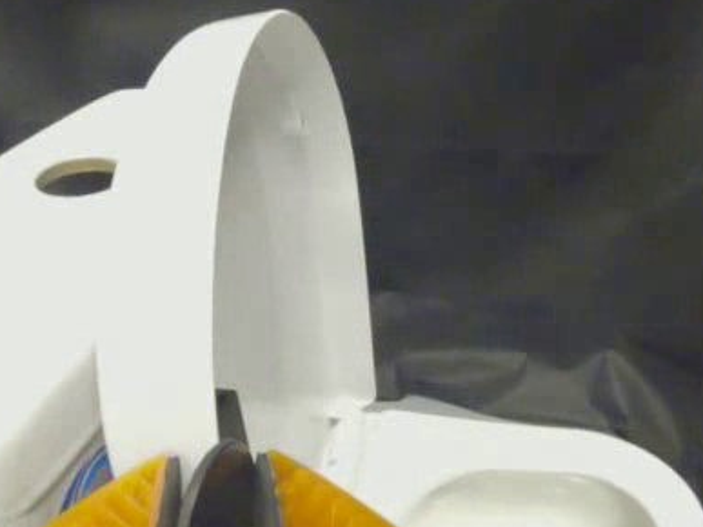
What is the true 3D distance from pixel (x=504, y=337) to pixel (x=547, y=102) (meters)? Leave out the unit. 0.548
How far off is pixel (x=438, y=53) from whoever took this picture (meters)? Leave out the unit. 0.814
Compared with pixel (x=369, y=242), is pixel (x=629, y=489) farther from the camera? no
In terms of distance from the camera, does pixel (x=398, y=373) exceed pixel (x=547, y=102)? yes
